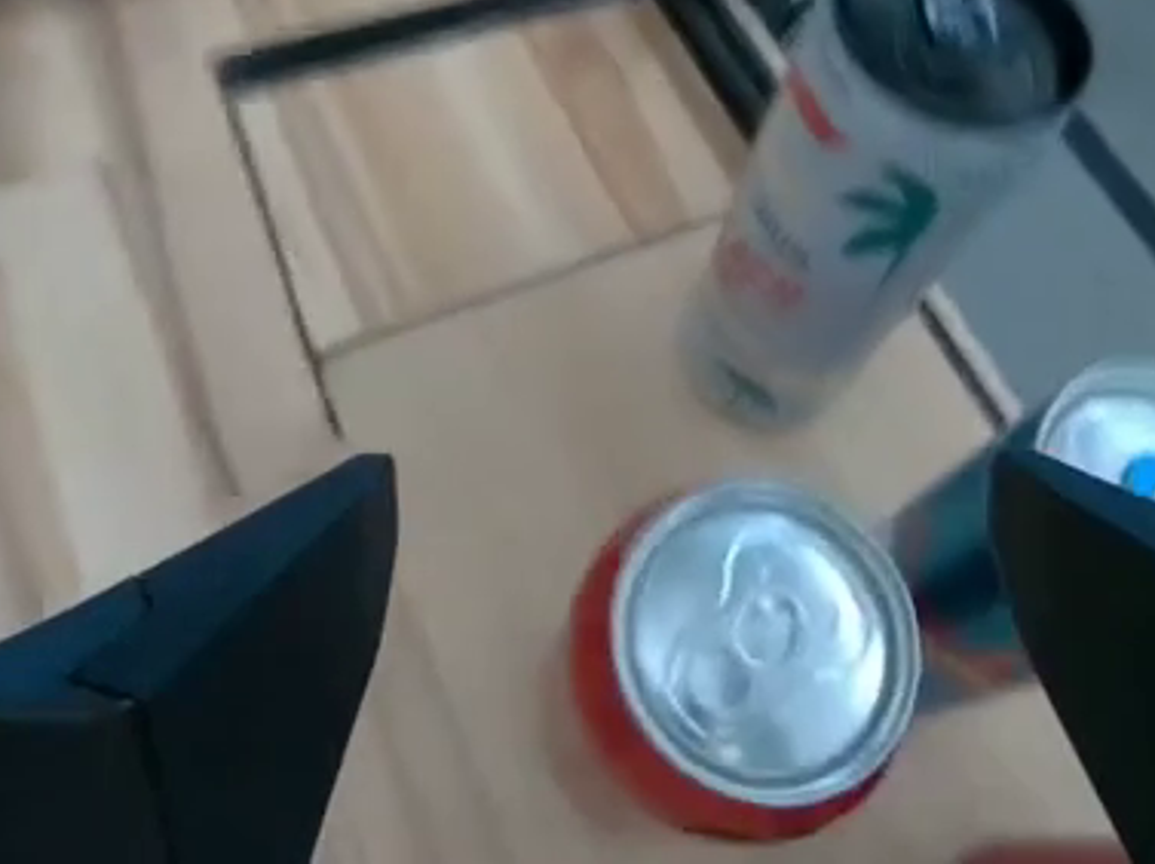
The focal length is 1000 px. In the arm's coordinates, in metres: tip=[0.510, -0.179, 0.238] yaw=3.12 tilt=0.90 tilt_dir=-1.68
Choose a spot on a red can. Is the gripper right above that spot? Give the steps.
Red can: pixel (746, 629)
Spot straight below the gripper: (630, 627)
Gap right in the picture ~ 0.020 m
Gap up in the picture ~ 0.000 m
Picture right, in the arm's axes = (cos(yaw), sin(yaw)) = (cos(3.12), sin(3.12)) = (-1.000, 0.022)
Picture up, in the arm's axes = (-sin(yaw), cos(yaw)) = (-0.022, -1.000)
Move = gap right * picture right + gap up * picture up = 0.020 * (-1.000, 0.022) + 0.000 * (-0.022, -1.000) = (-0.020, 0.000) m
Target = tip + move = (0.510, -0.179) + (-0.020, 0.000) = (0.490, -0.179) m
Length of the move = sqrt((-0.020)**2 + 0.000**2) = 0.02000 m
Lined up (within 0.02 m)? 0.02000 >= 0.02, so no
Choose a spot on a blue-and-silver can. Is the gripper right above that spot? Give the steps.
Blue-and-silver can: pixel (1141, 421)
Spot straight below the gripper: (630, 627)
Gap right in the picture ~ 0.097 m
Gap up in the picture ~ 0.039 m
Picture right, in the arm's axes = (cos(yaw), sin(yaw)) = (cos(3.12), sin(3.12)) = (-1.000, 0.022)
Picture up, in the arm's axes = (-sin(yaw), cos(yaw)) = (-0.022, -1.000)
Move = gap right * picture right + gap up * picture up = 0.097 * (-1.000, 0.022) + 0.039 * (-0.022, -1.000) = (-0.098, -0.037) m
Target = tip + move = (0.510, -0.179) + (-0.098, -0.037) = (0.412, -0.216) m
Length of the move = sqrt((-0.098)**2 + (-0.037)**2) = 0.105 m
Lined up (within 0.02 m)? 0.105 >= 0.02, so no
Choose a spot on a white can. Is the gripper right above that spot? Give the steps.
White can: pixel (914, 117)
Spot straight below the gripper: (630, 627)
Gap right in the picture ~ 0.051 m
Gap up in the picture ~ 0.088 m
Picture right, in the arm's axes = (cos(yaw), sin(yaw)) = (cos(3.12), sin(3.12)) = (-1.000, 0.022)
Picture up, in the arm's axes = (-sin(yaw), cos(yaw)) = (-0.022, -1.000)
Move = gap right * picture right + gap up * picture up = 0.051 * (-1.000, 0.022) + 0.088 * (-0.022, -1.000) = (-0.053, -0.087) m
Target = tip + move = (0.510, -0.179) + (-0.053, -0.087) = (0.457, -0.266) m
Length of the move = sqrt((-0.053)**2 + (-0.087)**2) = 0.102 m
Lined up (within 0.02 m)? 0.102 >= 0.02, so no
